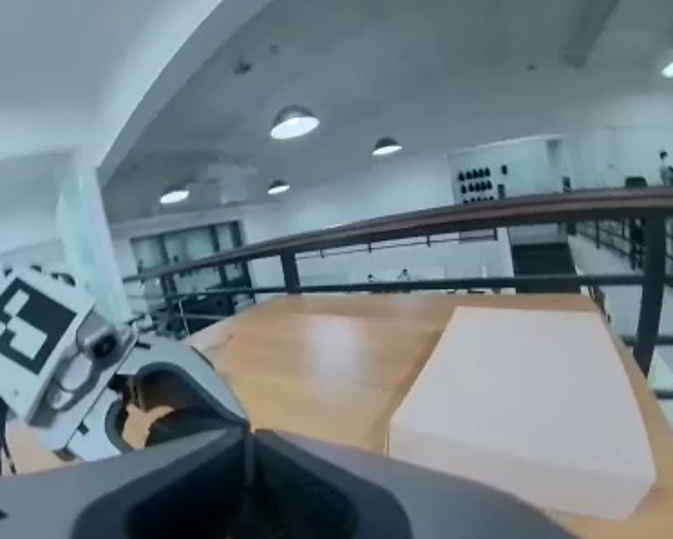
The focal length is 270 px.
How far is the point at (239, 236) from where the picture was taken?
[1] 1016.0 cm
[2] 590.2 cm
[2] 590.2 cm
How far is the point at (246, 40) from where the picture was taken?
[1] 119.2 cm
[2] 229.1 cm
[2] 229.1 cm
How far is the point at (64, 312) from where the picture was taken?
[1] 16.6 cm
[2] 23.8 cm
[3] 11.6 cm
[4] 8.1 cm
[3] 11.6 cm
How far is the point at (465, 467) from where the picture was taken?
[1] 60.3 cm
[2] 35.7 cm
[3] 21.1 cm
[3] 21.1 cm
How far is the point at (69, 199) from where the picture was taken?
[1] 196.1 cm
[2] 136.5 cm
[1] 196.1 cm
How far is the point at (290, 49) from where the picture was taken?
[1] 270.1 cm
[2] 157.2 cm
[1] 270.1 cm
